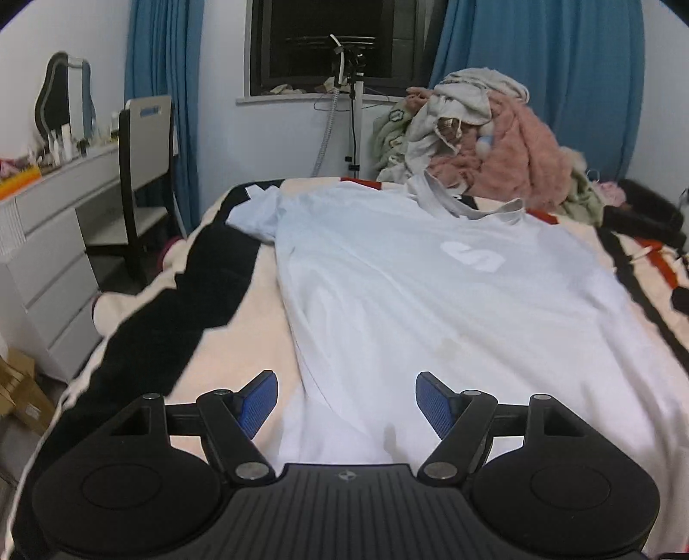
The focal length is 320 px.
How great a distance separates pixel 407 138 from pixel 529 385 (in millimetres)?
1229

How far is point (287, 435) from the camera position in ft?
0.725

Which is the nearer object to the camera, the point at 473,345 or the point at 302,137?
the point at 473,345

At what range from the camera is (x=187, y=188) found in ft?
5.352

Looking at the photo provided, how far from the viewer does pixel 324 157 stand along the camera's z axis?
4.933 feet

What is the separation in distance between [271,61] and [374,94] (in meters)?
0.634

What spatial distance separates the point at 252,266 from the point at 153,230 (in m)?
1.107

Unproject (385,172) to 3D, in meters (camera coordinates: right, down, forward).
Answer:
(0.162, -0.563, 1.324)

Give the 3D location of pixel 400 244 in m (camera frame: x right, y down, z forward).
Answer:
(0.075, -0.082, 0.454)

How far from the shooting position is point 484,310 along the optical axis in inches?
13.57

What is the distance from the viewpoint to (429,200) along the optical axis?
560 millimetres

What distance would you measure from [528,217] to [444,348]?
425 millimetres

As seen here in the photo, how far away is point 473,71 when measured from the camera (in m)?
1.118

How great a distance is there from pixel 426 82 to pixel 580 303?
163.3 centimetres

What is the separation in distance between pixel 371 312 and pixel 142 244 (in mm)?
1176

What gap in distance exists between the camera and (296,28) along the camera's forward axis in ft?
4.247

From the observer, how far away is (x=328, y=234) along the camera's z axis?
0.455 meters

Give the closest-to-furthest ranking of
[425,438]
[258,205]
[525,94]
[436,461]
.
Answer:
1. [436,461]
2. [425,438]
3. [258,205]
4. [525,94]

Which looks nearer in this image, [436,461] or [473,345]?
[436,461]

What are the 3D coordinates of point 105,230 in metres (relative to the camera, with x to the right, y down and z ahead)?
(-1.101, -0.319, 1.120)

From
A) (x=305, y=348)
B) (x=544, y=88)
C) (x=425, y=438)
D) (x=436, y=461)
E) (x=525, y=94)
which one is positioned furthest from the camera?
(x=544, y=88)

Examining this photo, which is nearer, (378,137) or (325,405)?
(325,405)

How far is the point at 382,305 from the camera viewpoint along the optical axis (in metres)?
0.346
